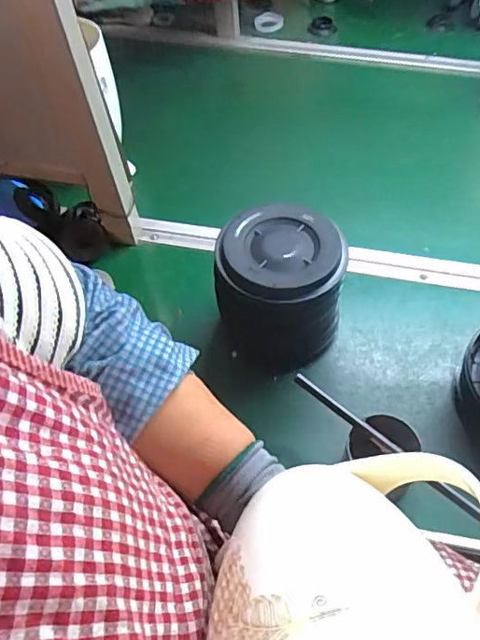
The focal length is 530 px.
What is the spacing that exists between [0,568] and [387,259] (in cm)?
59.0

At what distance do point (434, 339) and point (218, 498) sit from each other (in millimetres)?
368

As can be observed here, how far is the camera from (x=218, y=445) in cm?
38.4

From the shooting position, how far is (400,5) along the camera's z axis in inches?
39.09

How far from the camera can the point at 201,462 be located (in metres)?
0.381

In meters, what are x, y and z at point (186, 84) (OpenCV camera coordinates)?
(-0.086, -0.391, 0.901)

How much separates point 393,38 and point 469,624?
3.278 ft

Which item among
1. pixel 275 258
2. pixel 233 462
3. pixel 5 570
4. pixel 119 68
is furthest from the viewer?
pixel 119 68

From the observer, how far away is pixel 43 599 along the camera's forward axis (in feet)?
0.701

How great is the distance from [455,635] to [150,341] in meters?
0.267

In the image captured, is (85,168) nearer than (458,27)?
Yes

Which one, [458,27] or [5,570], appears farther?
[458,27]

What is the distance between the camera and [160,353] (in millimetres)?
396

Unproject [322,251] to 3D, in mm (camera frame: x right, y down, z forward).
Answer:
(88, -71, 547)

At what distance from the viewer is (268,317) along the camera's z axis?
1.942ft

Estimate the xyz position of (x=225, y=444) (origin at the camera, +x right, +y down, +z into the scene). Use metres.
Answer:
(-0.009, 0.091, 0.385)

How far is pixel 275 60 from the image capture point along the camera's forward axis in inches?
36.45

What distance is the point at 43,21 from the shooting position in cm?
52.5

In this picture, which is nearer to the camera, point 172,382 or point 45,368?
point 45,368

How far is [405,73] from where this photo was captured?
2.897ft

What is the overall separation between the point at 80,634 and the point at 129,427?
0.550 feet

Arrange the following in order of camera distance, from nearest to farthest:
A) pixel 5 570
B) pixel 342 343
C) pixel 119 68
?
pixel 5 570 < pixel 342 343 < pixel 119 68

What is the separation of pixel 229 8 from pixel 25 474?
0.911 m
